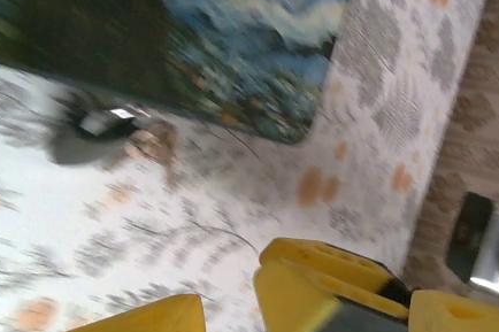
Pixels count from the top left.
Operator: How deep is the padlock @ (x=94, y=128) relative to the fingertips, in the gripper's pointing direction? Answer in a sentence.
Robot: To be level with the padlock @ (x=94, y=128), the gripper must still advance 10.7 cm.
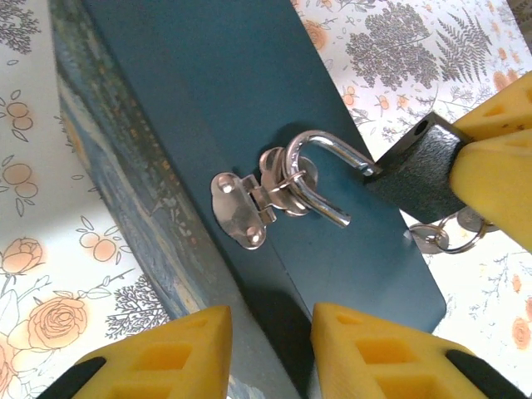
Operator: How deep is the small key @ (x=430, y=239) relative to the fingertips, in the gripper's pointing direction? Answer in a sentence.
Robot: To be level with the small key @ (x=430, y=239), the gripper must still advance 4.2 cm.
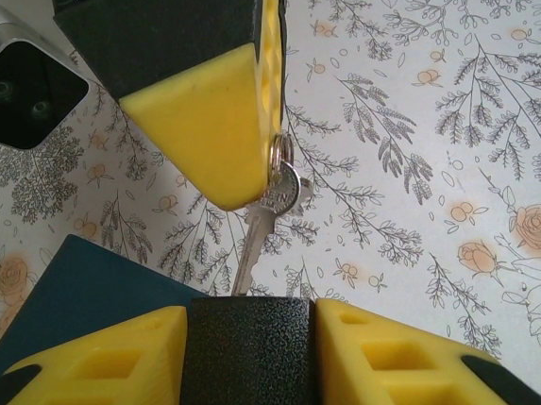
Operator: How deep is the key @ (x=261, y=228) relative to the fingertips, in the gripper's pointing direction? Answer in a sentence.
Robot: To be level with the key @ (x=261, y=228), the gripper must still advance 1.9 cm.
